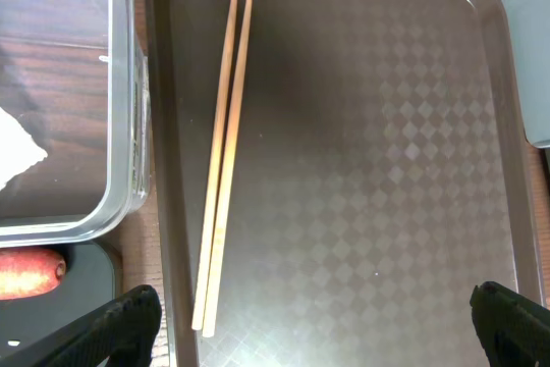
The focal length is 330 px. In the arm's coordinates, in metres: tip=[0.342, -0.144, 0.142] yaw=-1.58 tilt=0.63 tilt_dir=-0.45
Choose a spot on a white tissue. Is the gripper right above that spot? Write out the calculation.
White tissue: pixel (16, 153)
Going straight down, the gripper lands at: (254, 252)
Offset right in the picture ≈ -0.141 m
Offset up in the picture ≈ 0.061 m
Picture right, in the arm's axes = (cos(yaw), sin(yaw)) = (cos(-1.58), sin(-1.58)) = (-0.009, -1.000)
Picture up, in the arm's axes = (-sin(yaw), cos(yaw)) = (1.000, -0.009)
Move = offset right × picture right + offset up × picture up = -0.141 × (-0.009, -1.000) + 0.061 × (1.000, -0.009) = (0.062, 0.140) m
Goal = tip + move = (0.342, -0.144) + (0.062, 0.140) = (0.404, -0.004) m
Length of the move = √(0.062² + 0.140²) = 0.153 m
Lined up (within 0.02 m)? 0.153 ≥ 0.02, so no
